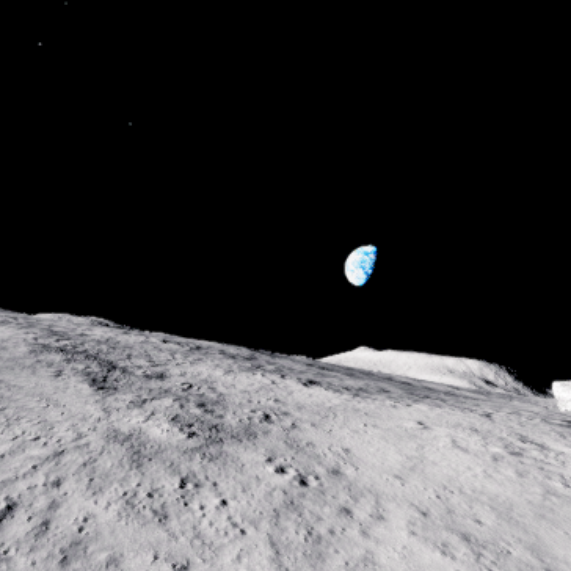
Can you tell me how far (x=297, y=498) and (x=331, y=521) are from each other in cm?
158

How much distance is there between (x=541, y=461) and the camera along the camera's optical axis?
21.9 metres

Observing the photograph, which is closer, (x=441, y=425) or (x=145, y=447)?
(x=145, y=447)

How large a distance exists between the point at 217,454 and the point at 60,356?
22.4m

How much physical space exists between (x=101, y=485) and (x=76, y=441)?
393 cm

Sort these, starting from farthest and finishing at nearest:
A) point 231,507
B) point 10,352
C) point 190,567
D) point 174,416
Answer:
point 10,352 → point 174,416 → point 231,507 → point 190,567

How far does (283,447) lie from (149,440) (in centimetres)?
530

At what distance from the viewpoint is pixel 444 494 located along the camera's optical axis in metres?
17.1

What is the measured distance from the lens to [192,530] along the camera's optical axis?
41.3 ft

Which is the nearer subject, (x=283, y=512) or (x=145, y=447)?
(x=283, y=512)

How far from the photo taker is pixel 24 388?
24.0 meters

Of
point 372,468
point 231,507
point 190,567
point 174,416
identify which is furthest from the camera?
point 174,416

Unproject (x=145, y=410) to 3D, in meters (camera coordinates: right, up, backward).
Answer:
(-6.84, -6.05, -23.51)

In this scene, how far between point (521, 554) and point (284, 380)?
101 ft

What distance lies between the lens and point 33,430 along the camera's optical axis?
18.1 m

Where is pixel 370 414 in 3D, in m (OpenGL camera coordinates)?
(4.58, -7.38, -29.57)

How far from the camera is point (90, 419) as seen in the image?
20.6m

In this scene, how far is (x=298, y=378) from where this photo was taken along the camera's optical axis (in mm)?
47412

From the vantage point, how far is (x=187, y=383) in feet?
108

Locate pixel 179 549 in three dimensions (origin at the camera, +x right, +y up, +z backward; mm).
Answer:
(-2538, -6204, -11656)

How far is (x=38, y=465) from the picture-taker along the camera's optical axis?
49.4 feet

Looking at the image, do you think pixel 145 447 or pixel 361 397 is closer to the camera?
pixel 145 447

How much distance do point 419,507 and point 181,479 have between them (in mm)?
7228
